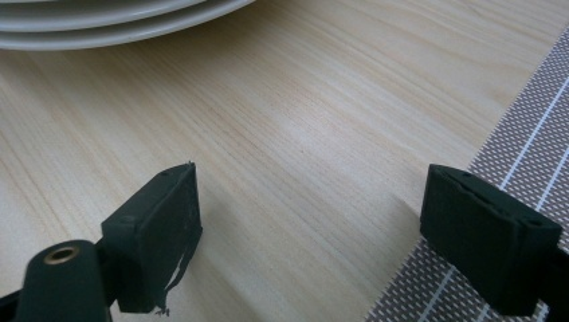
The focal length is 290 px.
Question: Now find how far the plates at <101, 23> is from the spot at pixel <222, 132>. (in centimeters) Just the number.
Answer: 5.4

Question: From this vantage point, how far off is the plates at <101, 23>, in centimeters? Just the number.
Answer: 9.0

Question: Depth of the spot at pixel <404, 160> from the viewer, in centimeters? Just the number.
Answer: 11.5

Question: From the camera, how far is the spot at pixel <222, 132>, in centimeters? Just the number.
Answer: 12.2

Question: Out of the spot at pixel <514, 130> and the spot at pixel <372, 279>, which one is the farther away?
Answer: spot at pixel <514, 130>

